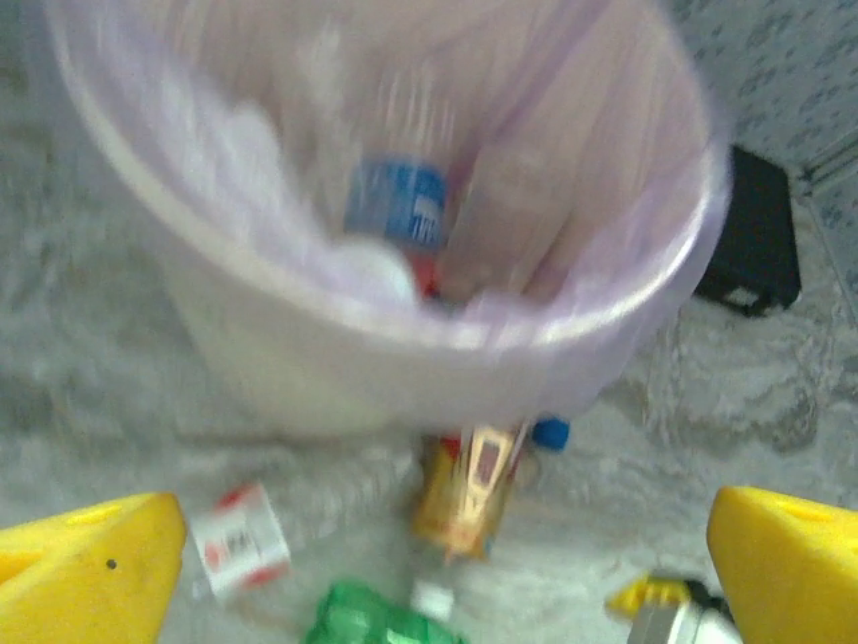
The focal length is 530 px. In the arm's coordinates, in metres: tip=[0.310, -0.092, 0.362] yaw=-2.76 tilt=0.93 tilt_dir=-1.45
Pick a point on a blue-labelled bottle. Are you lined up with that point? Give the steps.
Blue-labelled bottle: at (398, 201)
Going straight down, the gripper lands at: (291, 554)
Gap right in the picture ≈ 0.025 m
Gap up in the picture ≈ 0.187 m
Picture right, in the arm's axes = (cos(yaw), sin(yaw)) = (cos(-2.76), sin(-2.76)) = (-0.928, -0.372)
Picture up, in the arm's axes = (-sin(yaw), cos(yaw)) = (0.372, -0.928)
Move = gap right * picture right + gap up * picture up = 0.025 * (-0.928, -0.372) + 0.187 * (0.372, -0.928) = (0.046, -0.183) m
New position = tip + move = (0.310, -0.092) + (0.046, -0.183) = (0.356, -0.275) m
Distance to move = sqrt(0.046^2 + (-0.183)^2) = 0.189 m
Lined up (within 0.02 m)? 0.189 >= 0.02, so no
